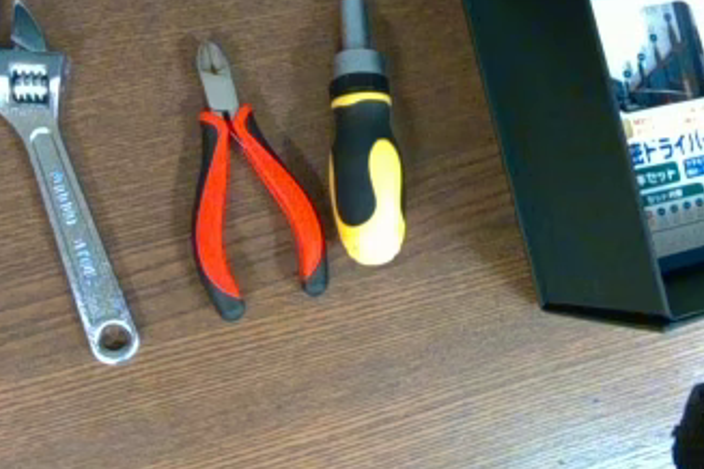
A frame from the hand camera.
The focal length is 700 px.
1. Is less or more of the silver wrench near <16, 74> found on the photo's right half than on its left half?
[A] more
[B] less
B
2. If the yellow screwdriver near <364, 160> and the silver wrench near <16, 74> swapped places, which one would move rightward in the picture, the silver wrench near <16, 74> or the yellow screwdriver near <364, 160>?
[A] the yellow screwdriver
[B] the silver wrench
B
